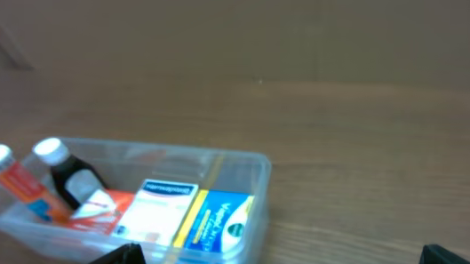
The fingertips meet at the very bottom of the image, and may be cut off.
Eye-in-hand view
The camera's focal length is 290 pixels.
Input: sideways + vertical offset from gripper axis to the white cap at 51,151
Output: The in-plane displacement from the gripper axis to the white cap at 51,151 amounts to 27.8 cm to the left and 7.1 cm down.
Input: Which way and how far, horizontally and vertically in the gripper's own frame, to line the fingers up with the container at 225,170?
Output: Aligning the claw with the container at 225,170 in the gripper's frame takes 6.7 cm to the left and 9.7 cm down.
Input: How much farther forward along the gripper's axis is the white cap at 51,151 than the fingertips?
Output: Along where the gripper points, the separation between its tips and the white cap at 51,151 is 24.5 cm.
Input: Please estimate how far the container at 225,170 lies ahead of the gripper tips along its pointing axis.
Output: The remaining forward travel before the fingers are even with the container at 225,170 is 24.8 cm.
